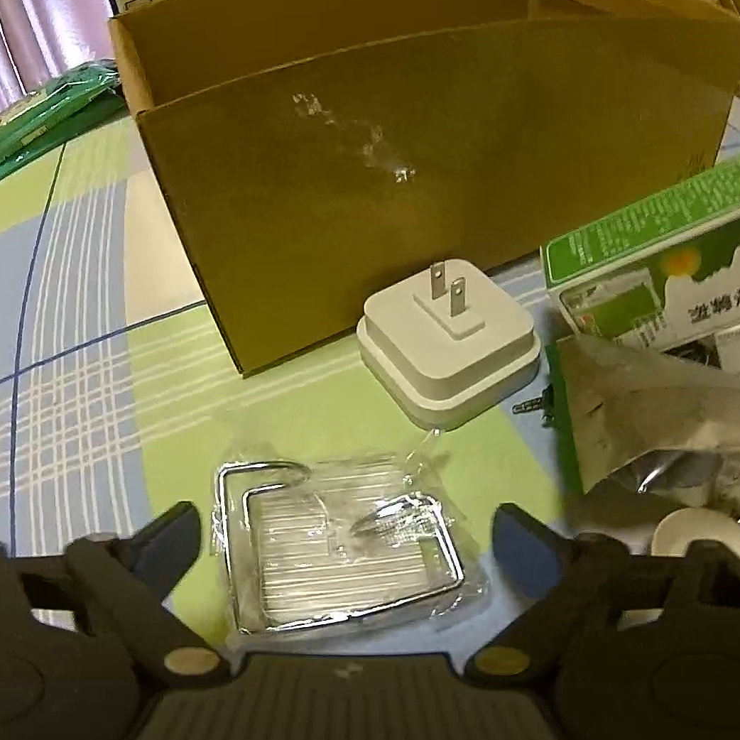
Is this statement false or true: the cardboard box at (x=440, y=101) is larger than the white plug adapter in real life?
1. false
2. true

2. true

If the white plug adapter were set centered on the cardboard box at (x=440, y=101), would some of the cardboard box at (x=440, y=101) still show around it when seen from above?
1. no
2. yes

2. yes

